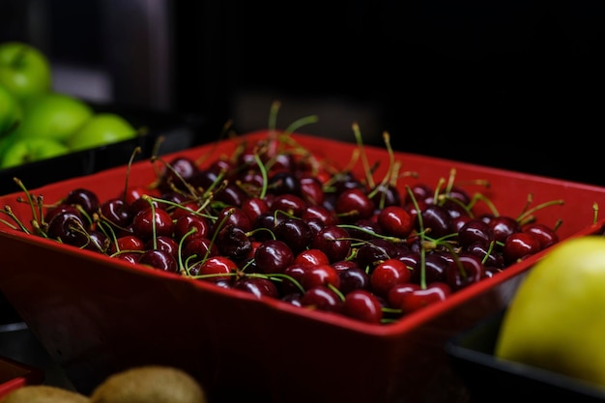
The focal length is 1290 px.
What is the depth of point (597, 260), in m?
0.669
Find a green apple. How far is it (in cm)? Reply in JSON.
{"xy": [53, 116], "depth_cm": 105.2}
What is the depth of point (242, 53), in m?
1.347
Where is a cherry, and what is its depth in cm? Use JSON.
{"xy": [424, 297], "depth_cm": 70.9}
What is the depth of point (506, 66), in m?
1.147
